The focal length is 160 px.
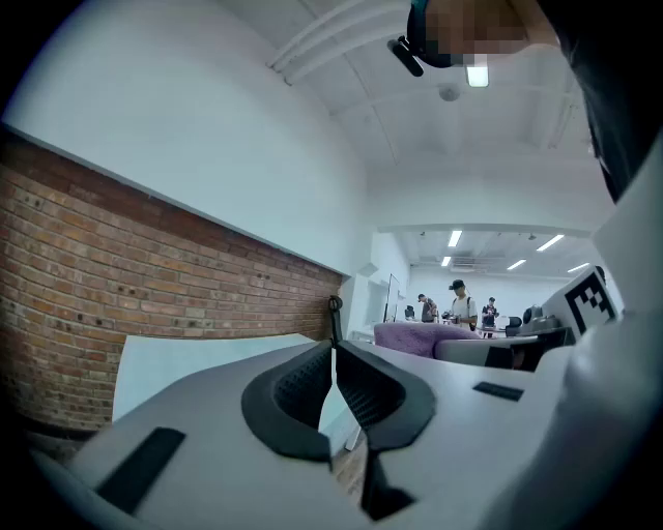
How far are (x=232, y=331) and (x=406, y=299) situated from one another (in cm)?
565.0

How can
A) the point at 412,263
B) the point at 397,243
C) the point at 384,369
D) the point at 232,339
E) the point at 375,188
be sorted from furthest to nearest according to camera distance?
the point at 412,263 → the point at 397,243 → the point at 375,188 → the point at 232,339 → the point at 384,369

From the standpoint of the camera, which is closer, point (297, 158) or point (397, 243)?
point (297, 158)

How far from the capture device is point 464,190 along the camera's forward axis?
149.4 cm

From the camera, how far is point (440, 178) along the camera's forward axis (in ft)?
5.515

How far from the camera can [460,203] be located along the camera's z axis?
1.499m

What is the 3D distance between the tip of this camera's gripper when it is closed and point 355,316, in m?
1.914

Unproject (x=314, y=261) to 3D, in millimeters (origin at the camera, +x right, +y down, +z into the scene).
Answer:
(-159, -21, 1354)

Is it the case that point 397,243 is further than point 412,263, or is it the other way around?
point 412,263

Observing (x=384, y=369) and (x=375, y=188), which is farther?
(x=375, y=188)

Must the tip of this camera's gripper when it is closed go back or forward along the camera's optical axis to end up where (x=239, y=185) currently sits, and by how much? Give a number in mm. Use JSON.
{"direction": "forward", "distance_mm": 630}

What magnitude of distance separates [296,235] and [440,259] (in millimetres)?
5465

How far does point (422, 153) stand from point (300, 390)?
8.882 ft

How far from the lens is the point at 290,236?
1092mm

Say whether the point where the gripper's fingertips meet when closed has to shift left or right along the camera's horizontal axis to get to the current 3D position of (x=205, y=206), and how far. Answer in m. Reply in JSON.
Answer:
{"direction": "left", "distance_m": 0.619}

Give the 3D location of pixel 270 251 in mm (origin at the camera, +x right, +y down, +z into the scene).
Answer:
(-460, -96, 1118)

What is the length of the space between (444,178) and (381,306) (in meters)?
2.484

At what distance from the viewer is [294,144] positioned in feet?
3.403

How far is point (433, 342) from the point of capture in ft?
0.469

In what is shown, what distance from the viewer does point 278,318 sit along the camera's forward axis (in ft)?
3.849

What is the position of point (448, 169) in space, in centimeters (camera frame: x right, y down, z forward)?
(157.7, -129.6, 164.9)

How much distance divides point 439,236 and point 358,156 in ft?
10.164

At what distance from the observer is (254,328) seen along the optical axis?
3.253ft

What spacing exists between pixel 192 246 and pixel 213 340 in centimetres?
54.2

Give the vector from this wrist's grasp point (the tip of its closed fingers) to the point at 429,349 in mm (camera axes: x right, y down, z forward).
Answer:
(97, 40, 31)

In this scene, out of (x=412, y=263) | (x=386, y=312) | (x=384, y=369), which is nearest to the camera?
(x=384, y=369)

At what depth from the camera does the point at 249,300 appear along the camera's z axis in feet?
3.186
